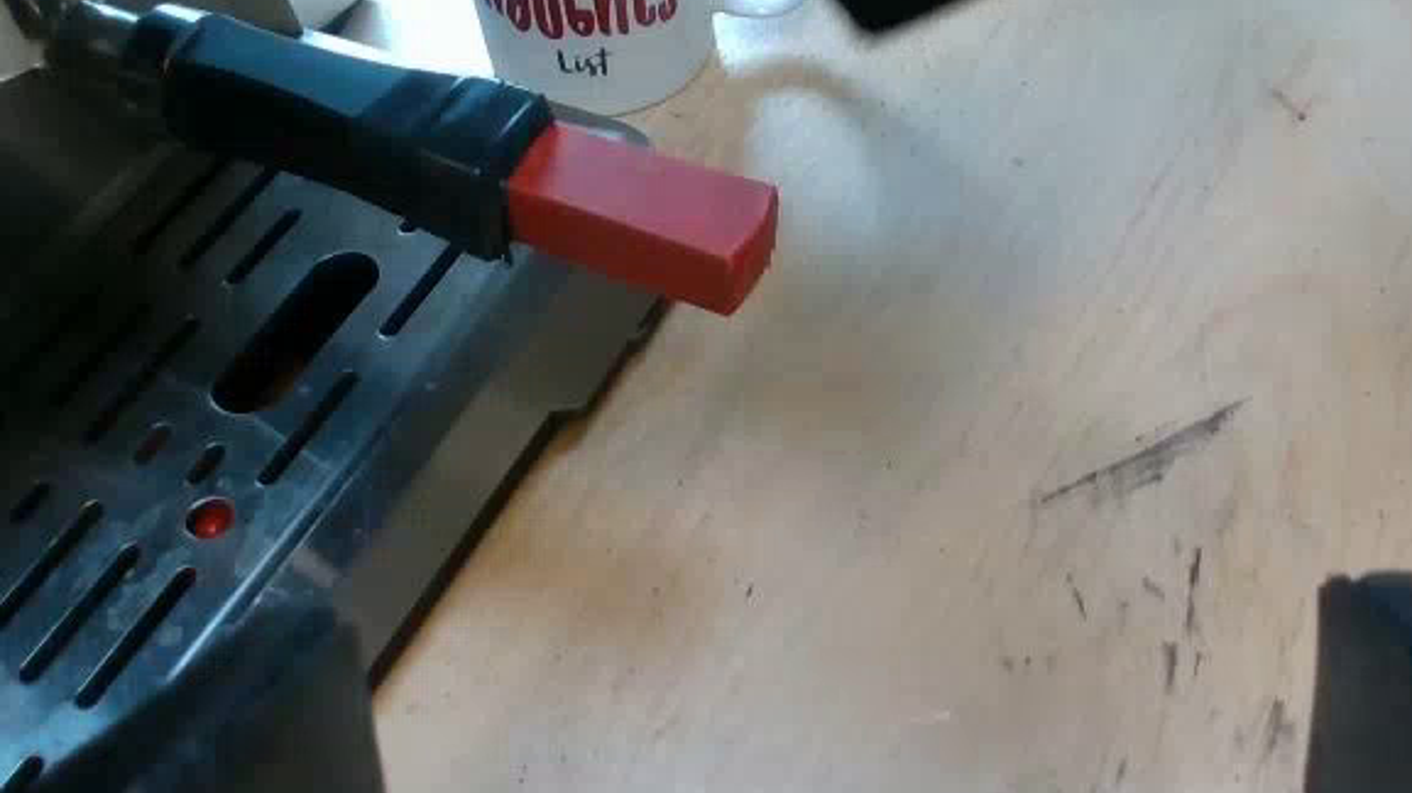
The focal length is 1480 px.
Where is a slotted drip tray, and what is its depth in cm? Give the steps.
Location: (275, 395)
Opposite edges: (24, 299), (410, 615)
Apparent size = √((410 − 24)² + (615 − 299)²) = 499 px
Physical size ≈ 13.3 cm
Depth = focal length × physical size / apparent size = 1480 × 13.3 / 499 = 39.4 cm
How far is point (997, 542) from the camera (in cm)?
39.5
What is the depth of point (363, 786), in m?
0.117
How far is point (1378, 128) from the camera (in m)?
0.494
